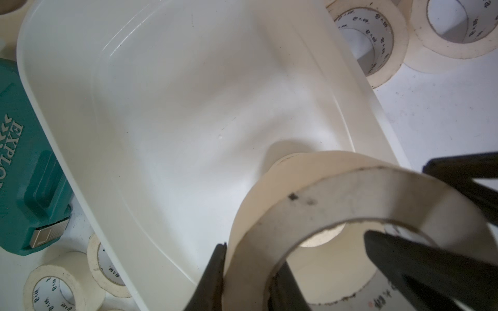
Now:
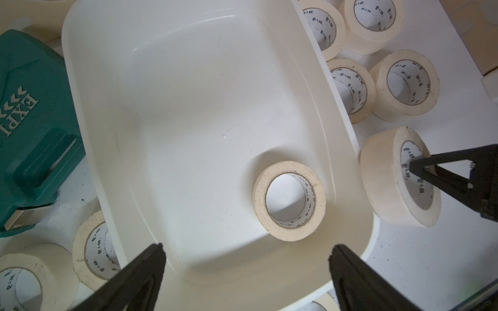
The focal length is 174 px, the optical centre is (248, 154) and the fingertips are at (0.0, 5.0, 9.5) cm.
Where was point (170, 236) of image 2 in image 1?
[186, 249]
